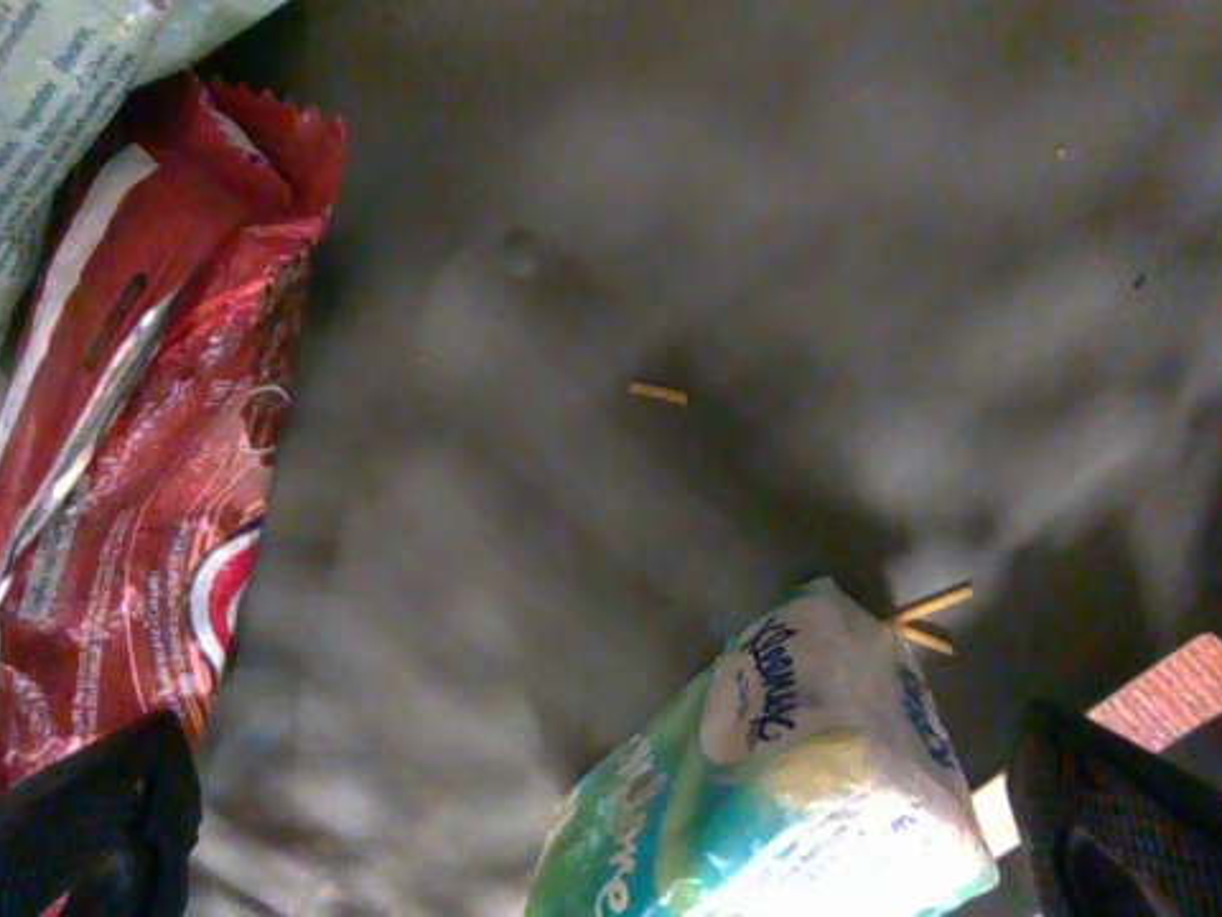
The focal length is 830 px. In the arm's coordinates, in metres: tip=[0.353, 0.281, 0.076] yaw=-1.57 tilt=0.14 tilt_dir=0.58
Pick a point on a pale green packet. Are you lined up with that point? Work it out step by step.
Pale green packet: pixel (777, 806)
Going straight down, the gripper lands at: (627, 543)
Gap right in the image ≈ 0.022 m
Gap up in the image ≈ -0.012 m
Image right, in the arm's axes = (cos(yaw), sin(yaw)) = (cos(-1.57), sin(-1.57)) = (0.001, -1.000)
Image up, in the arm's axes = (-sin(yaw), cos(yaw)) = (1.000, 0.001)
Move = gap right × image right + gap up × image up = 0.022 × (0.001, -1.000) + (-0.012) × (1.000, 0.001) = (-0.012, -0.022) m
Target = tip + move = (0.353, 0.281) + (-0.012, -0.022) = (0.341, 0.259) m
Distance to move = √((-0.012)² + (-0.022)²) = 0.025 m
Lined up (within 0.02 m)? 0.025 ≥ 0.02, so no
